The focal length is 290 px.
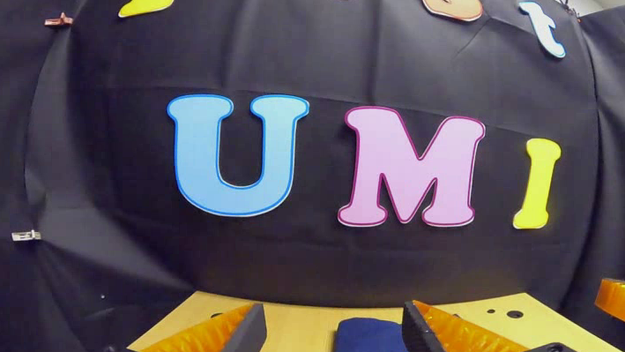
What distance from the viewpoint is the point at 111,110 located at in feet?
2.149

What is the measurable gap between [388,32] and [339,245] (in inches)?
26.18

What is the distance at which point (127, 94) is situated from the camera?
65.3 cm

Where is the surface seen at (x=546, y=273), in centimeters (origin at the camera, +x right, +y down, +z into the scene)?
(78.4, 37.8, 65.2)

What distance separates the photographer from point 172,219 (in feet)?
2.232

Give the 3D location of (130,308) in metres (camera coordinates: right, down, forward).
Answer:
(-0.602, 0.479, 0.678)

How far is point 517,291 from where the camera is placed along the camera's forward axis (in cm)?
67.1

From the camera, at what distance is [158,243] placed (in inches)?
27.68

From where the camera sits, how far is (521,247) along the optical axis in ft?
2.113

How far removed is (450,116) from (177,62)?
0.746 meters

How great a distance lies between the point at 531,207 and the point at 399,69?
0.587 metres

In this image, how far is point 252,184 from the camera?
2.137 ft

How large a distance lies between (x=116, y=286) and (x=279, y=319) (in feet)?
1.727

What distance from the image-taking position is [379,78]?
2.155ft

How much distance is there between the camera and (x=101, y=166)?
66.7 cm

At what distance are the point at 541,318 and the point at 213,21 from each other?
1.390m

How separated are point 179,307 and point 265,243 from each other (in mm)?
376

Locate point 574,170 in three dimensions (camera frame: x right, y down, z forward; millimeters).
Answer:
(861, -23, 633)
